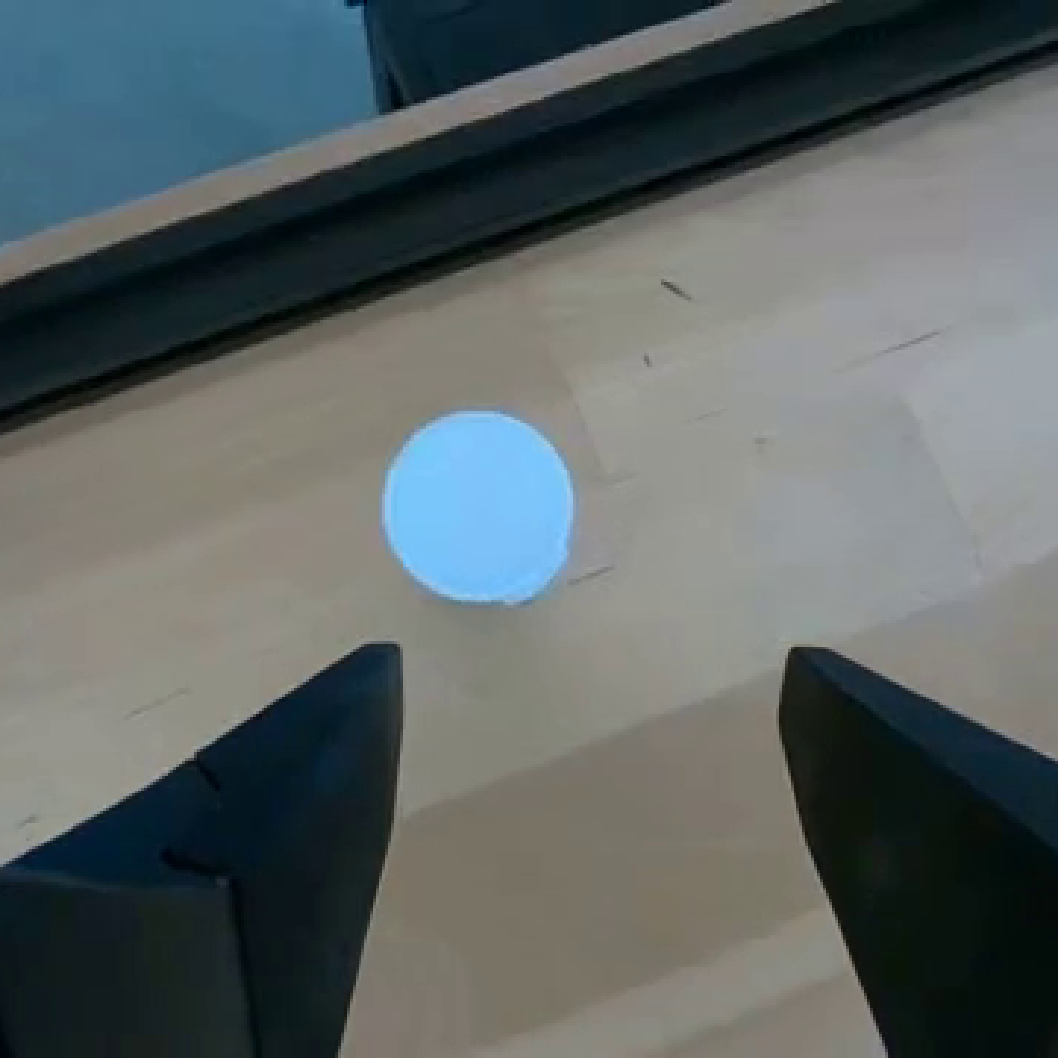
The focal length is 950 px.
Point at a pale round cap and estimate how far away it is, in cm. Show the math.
Location: (480, 506)
Edges: (383, 508), (574, 508)
Span in pixels = 574 - 383 = 191 px
Actual span ≈ 2.6 cm
Depth = focal length * actual span / span in pixels = 950 * 2.6 / 191 = 12.9 cm
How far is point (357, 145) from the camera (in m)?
0.184
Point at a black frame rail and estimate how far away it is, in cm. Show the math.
Location: (145, 280)
Edges: (330, 174), (369, 285)
Span in pixels = sqrt((369 - 330)^2 + (285 - 174)^2) = 118 px
Actual span ≈ 2.2 cm
Depth = focal length * actual span / span in pixels = 950 * 2.2 / 118 = 17.7 cm
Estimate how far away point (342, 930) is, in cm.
8.7
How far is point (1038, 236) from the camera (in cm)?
20.8
